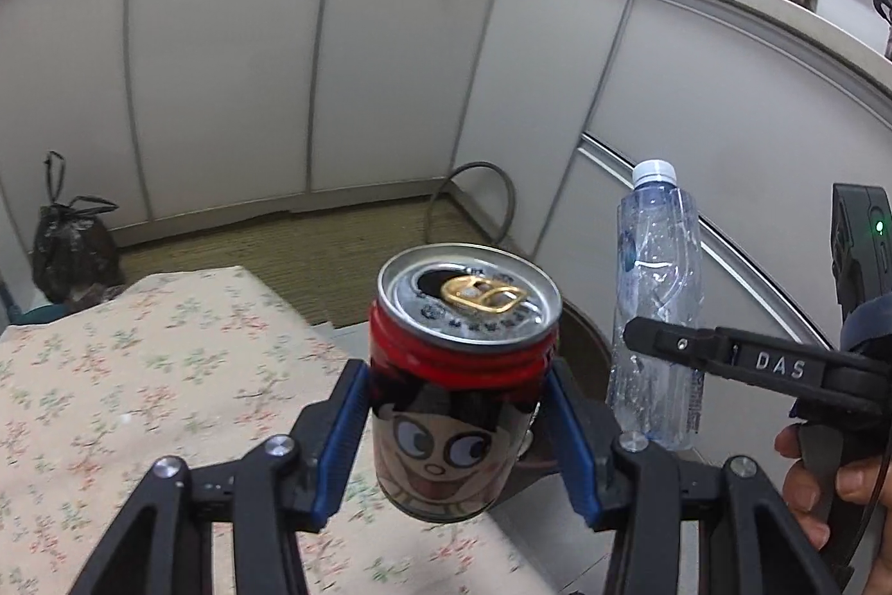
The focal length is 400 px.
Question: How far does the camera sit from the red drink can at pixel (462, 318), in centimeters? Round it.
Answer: 10 centimeters

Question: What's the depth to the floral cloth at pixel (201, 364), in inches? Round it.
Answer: 14 inches

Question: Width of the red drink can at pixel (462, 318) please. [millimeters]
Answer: 48 millimeters

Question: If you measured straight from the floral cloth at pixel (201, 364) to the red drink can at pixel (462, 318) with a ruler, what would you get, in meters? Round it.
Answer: 0.37 meters

